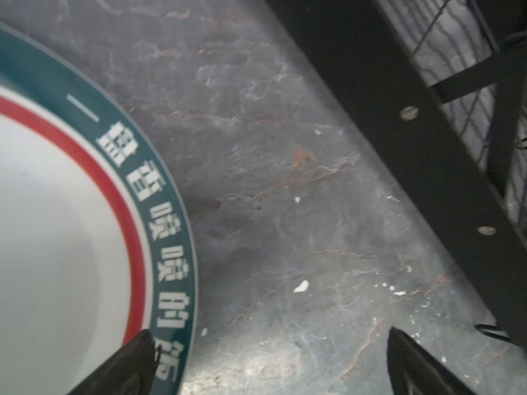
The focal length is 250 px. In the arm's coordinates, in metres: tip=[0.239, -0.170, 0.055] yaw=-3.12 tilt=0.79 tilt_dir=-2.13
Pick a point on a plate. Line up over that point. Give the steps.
Plate: at (58, 255)
Going straight down, the gripper lands at: (226, 311)
Offset right in the image ≈ -0.076 m
Offset up in the image ≈ 0.030 m
Image right, in the arm's axes = (cos(yaw), sin(yaw)) = (cos(-3.12), sin(-3.12)) = (-1.000, -0.022)
Image up, in the arm's axes = (-sin(yaw), cos(yaw)) = (0.022, -1.000)
Move = offset right × image right + offset up × image up = -0.076 × (-1.000, -0.022) + 0.030 × (0.022, -1.000) = (0.077, -0.028) m
New position = tip + move = (0.239, -0.170) + (0.077, -0.028) = (0.316, -0.198) m
Length of the move = √(0.077² + (-0.028)²) = 0.082 m
Already lined up (within 0.02 m)? 0.082 ≥ 0.02, so no
